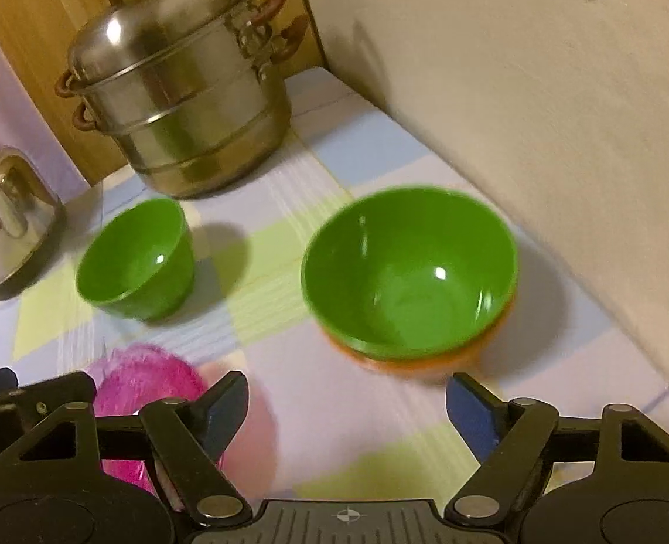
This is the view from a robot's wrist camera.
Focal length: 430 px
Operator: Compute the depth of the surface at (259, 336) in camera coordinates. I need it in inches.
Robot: About 16.0in
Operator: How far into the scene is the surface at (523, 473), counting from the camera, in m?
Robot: About 0.064m
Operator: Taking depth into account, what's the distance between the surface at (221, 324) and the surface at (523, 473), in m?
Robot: About 0.394m
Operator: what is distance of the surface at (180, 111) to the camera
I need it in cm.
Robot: About 46.6cm
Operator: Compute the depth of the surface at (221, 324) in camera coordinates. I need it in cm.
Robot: About 43.0cm
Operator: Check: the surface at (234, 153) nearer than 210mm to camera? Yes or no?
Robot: No
